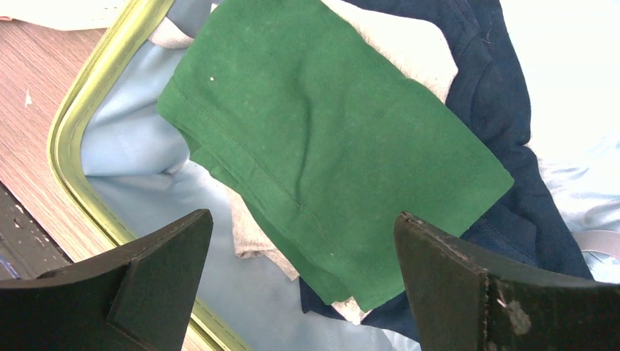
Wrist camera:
### Is it false that the navy garment seen at (520, 229) sits right of the photo's centre?
no

### Pulling the cloth seen at (407, 39) toward the side edge of the photo it's farthest from: left or right?
left

